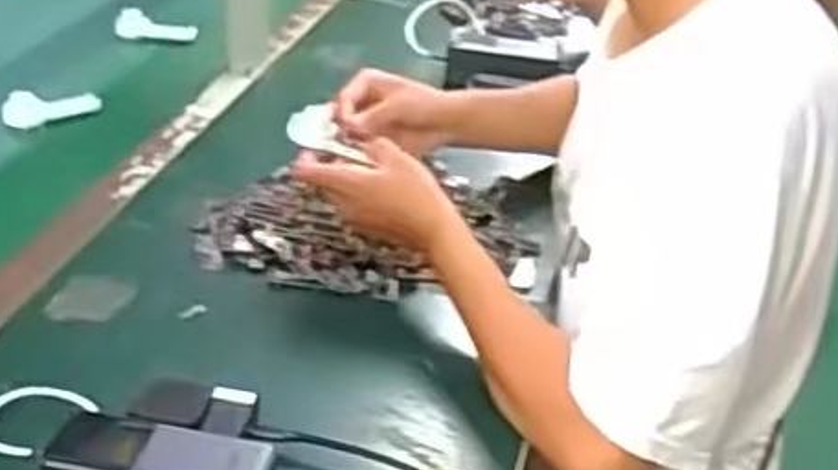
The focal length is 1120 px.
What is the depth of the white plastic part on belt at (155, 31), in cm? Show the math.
Opposite edges: (114, 23), (198, 28)
True size ≈ 9.9 cm
Apparent size = √((198 - 114)² + (28 - 23)²) = 84 px
Depth = focal length × true size / apparent size = 1120 × 9.9 / 84 = 132.0 cm
